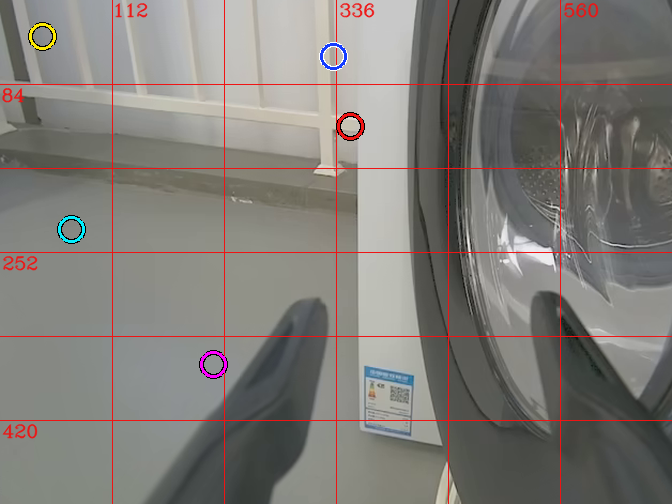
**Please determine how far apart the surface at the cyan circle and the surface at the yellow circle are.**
about 2.0 feet

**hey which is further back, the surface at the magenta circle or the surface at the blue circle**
the surface at the blue circle

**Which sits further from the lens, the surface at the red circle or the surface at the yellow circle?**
the surface at the yellow circle

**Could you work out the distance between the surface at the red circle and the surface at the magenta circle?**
about 2.2 feet

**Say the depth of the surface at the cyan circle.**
about 4.4 feet

